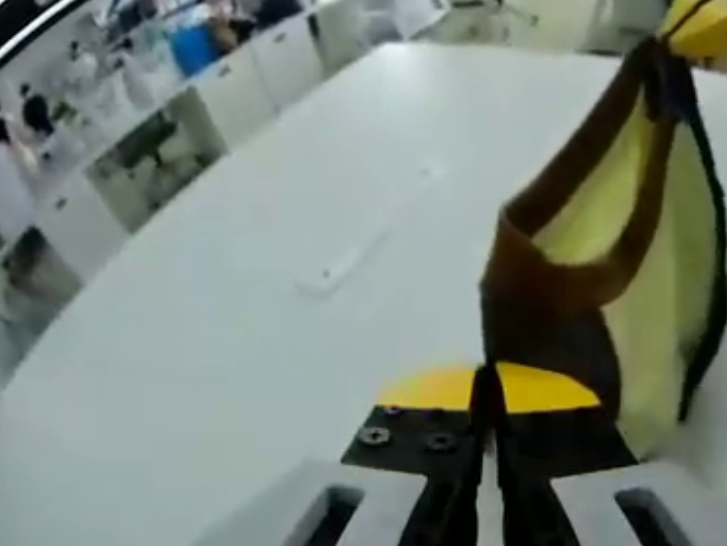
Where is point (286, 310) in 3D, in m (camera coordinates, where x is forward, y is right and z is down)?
(0.571, -0.107, 0.053)

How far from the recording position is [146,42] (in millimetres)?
4506

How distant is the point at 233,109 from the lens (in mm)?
2199

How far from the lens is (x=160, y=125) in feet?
9.28

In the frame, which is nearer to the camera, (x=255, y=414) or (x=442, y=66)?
(x=255, y=414)

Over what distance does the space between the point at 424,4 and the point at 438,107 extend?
182.8 centimetres

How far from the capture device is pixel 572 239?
0.14 meters

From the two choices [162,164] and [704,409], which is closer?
[704,409]

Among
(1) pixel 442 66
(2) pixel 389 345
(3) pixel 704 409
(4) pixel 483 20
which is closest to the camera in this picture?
(3) pixel 704 409

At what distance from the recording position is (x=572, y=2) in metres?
2.99

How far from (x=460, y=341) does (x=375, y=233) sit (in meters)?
0.23

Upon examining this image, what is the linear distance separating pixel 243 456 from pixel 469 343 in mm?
297

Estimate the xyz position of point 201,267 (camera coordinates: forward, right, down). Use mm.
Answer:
(722, -296, 2)

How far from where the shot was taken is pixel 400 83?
927mm

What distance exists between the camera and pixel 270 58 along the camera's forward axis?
7.210 feet

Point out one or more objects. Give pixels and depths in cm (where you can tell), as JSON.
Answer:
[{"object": "large white table", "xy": [290, 296], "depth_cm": 58.7}, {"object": "yellow garment", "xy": [635, 257]}, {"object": "flat white strip", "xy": [353, 261], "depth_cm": 58.1}]

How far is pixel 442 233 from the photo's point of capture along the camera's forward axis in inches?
21.73

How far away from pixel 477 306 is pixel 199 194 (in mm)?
727
